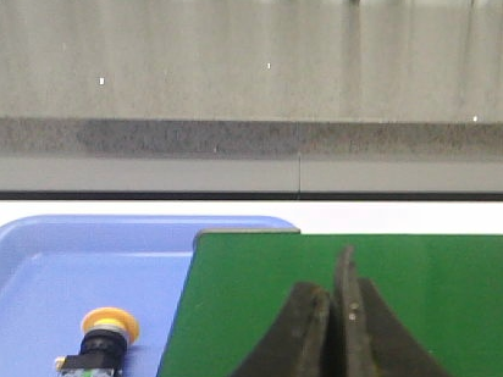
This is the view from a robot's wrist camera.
Would at least one of these be false in the camera view: 'the button near (90, 370) is left of the gripper', 'the gripper is right of the button near (90, 370)'?
No
If I poke the right side of the green conveyor belt near (452, 300), as seen in the image, does it move closer to the button near (90, 370)?
Yes
If this image were split down the middle into two tiles, which tile would lack the green conveyor belt near (452, 300), left or right?
Left
